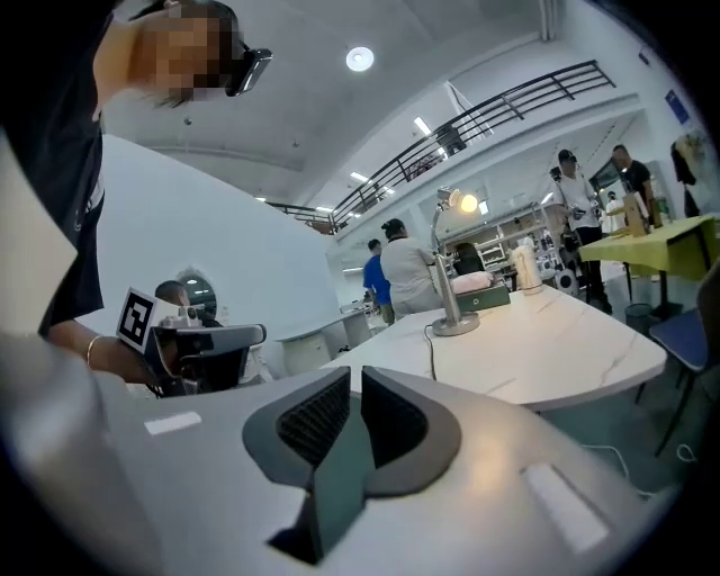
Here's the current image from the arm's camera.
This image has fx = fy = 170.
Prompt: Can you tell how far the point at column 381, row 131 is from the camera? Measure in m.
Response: Roughly 4.10 metres from the viewpoint.

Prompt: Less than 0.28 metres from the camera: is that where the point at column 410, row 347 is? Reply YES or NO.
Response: NO

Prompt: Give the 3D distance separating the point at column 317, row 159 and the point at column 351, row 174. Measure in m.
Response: I'd say 1.49 metres.

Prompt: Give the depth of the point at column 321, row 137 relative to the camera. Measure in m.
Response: That's 4.24 metres.

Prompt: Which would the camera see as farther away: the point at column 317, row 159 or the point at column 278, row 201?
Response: I'd go with the point at column 278, row 201.

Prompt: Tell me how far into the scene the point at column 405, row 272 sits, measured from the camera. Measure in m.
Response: It's about 1.33 metres away.

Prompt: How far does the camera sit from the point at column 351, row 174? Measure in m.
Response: I'd say 5.80 metres.

